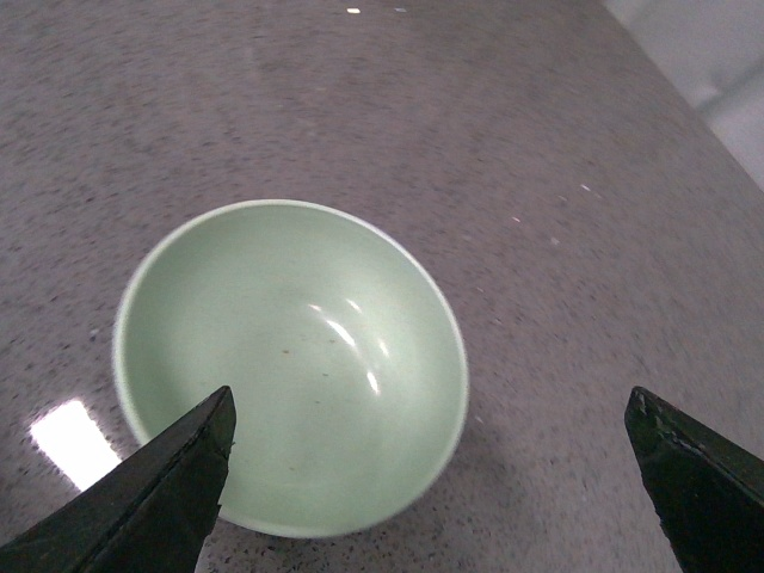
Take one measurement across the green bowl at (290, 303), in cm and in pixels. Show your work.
Real span ≈ 13.7 cm
Edges: (161, 242), (426, 488)
Span in the image = √((426 − 161)² + (488 − 242)²) = 362 px
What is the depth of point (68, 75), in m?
0.261
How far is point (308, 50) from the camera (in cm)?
32.5
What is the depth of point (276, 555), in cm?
21.2
